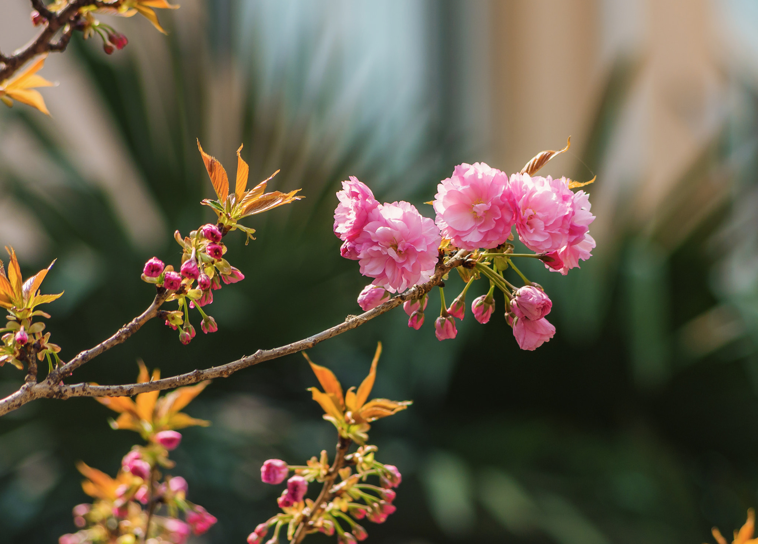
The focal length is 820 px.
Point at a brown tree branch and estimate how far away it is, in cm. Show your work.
Pixel: (109, 341)
Opposite edges: (49, 383), (168, 294)
Span in the image = √((168 − 49)² + (383 − 294)²) = 149 px
Physical span ≈ 6.8 cm
Depth = focal length × physical span ÷ span in the image = 820 × 6.8 ÷ 149 = 37.4 cm
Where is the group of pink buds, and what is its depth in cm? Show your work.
Pixel: (190, 272)
Opposite edges: (180, 340), (210, 225)
Span in the image = √((210 − 180)² + (340 − 225)²) = 119 px
Physical span ≈ 5.5 cm
Depth = focal length × physical span ÷ span in the image = 820 × 5.5 ÷ 119 = 37.9 cm
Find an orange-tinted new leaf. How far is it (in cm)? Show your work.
Pixel: (368, 380)
Opposite edges: (356, 409), (381, 342)
Span in the image = √((381 − 356)² + (409 − 342)²) = 72 px
Physical span ≈ 3.9 cm
Depth = focal length × physical span ÷ span in the image = 820 × 3.9 ÷ 72 = 44.4 cm
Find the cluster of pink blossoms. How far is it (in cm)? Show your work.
Pixel: (470, 238)
Opposite edges: (343, 245), (593, 240)
Span in the image = √((593 − 343)² + (245 − 240)²) = 250 px
Physical span ≈ 11.4 cm
Depth = focal length × physical span ÷ span in the image = 820 × 11.4 ÷ 250 = 37.4 cm
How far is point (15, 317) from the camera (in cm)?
39.1
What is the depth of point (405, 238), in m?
0.369
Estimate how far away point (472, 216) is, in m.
0.367
